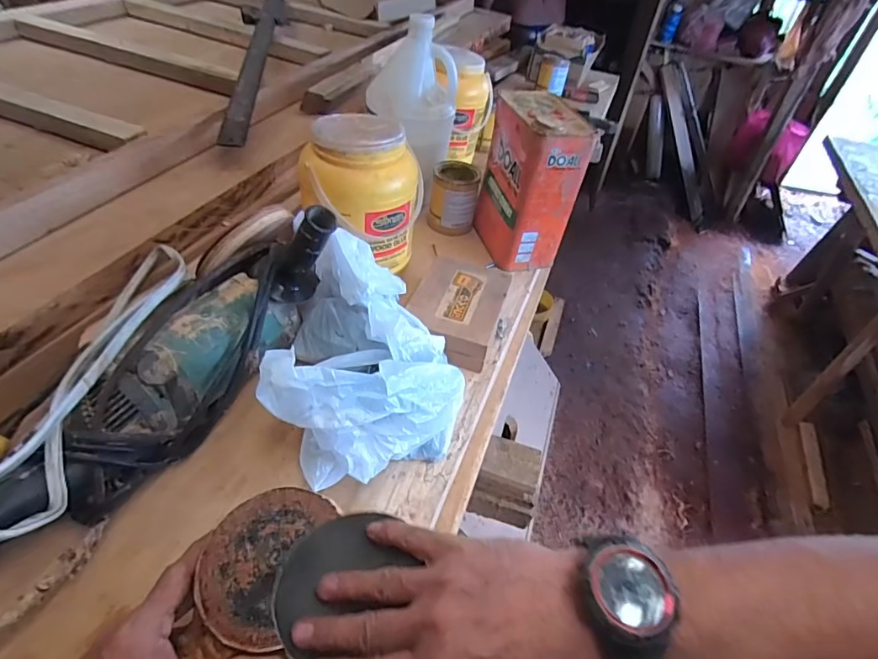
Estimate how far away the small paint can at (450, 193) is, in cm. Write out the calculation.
Edge pixels: (460, 161), (446, 235)
Actual size ~ 13.3 cm
Apparent size = sqrt((460 - 446)**2 + (235 - 161)**2) = 75 px
Focal length ~ 480 px
Distance = focal length * actual size / apparent size = 480 * 13.3 / 75 = 85.1 cm
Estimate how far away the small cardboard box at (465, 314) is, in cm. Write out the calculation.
Edge pixels: (494, 269), (463, 369)
Actual size ~ 15.1 cm
Apparent size = sqrt((494 - 463)**2 + (369 - 269)**2) = 105 px
Distance = focal length * actual size / apparent size = 480 * 15.1 / 105 = 69.0 cm
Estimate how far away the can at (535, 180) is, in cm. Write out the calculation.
Edge pixels: (548, 92), (514, 271)
Actual size ~ 29.9 cm
Apparent size = sqrt((548 - 514)**2 + (271 - 92)**2) = 182 px
Distance = focal length * actual size / apparent size = 480 * 29.9 / 182 = 78.9 cm
